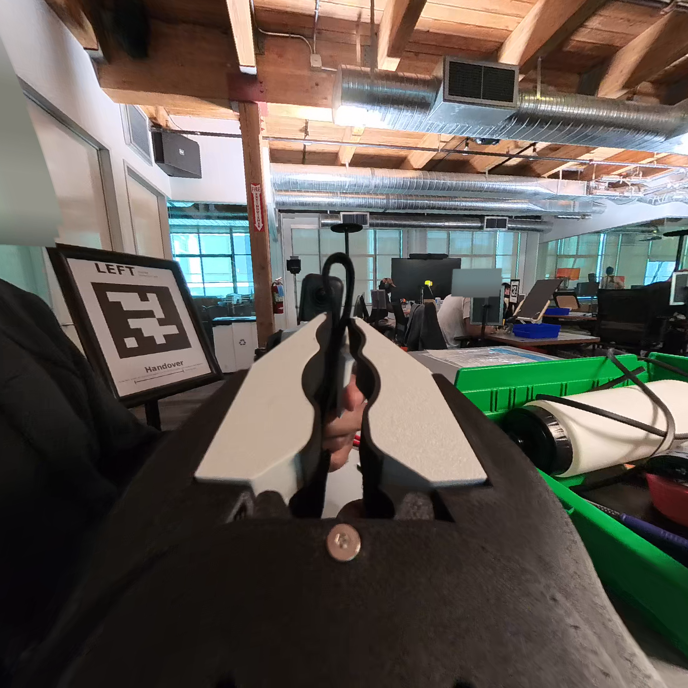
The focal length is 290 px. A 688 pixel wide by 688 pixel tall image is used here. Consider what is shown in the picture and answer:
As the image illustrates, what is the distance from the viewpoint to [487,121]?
2.597 m

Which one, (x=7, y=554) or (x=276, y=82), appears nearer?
(x=7, y=554)

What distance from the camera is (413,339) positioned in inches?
103.28

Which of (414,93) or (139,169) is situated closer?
(414,93)

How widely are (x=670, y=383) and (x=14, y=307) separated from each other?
65.1 cm

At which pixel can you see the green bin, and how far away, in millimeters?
(540, 376), 329 millimeters

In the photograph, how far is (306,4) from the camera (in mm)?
2392

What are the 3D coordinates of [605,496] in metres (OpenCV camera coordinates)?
(0.228, 0.133, 0.251)

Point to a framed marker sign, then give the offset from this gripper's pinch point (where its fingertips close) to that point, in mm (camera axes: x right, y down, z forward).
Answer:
[137,320], offset (-406, -32, 418)

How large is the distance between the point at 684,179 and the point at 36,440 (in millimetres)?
7505

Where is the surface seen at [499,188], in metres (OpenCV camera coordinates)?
(2.597, -2.597, 4.825)

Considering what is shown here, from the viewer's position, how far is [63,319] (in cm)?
199.5

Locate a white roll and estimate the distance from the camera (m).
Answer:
(595, 420), 0.262 m

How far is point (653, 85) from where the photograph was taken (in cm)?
323.3

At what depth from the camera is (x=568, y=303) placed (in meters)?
4.640

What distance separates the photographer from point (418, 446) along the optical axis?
0.073m

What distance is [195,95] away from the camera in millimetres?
2620

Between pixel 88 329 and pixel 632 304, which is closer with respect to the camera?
pixel 88 329

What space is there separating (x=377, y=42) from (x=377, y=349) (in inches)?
146.20

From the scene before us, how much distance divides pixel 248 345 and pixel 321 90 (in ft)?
9.729
